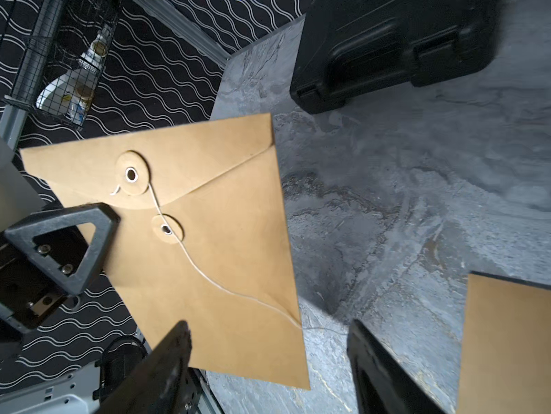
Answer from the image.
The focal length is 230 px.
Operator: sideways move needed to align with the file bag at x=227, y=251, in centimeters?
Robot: 2.9 cm to the left
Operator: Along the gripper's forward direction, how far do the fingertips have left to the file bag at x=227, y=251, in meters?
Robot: 0.061 m
